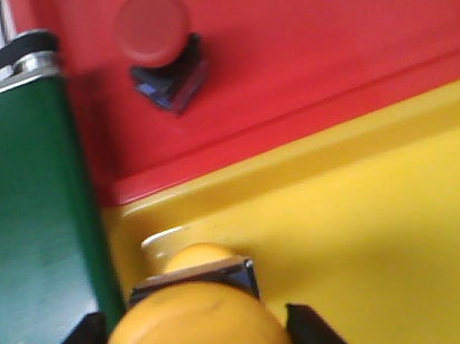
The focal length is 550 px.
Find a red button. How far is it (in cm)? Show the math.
Pixel: (153, 19)
Opposite edges: (115, 29), (189, 29)
Size in the image = 189 - 115 = 74 px
True size ≈ 3.7 cm
Distance from the camera = focal length * true size / size in the image = 550 * 3.7 / 74 = 27.5 cm
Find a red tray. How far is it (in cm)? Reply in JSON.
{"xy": [324, 35], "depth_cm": 34.0}
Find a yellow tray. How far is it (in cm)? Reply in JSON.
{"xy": [404, 220], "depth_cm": 31.7}
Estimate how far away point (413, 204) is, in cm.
31.8
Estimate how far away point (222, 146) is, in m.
0.307
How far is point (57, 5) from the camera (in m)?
0.363
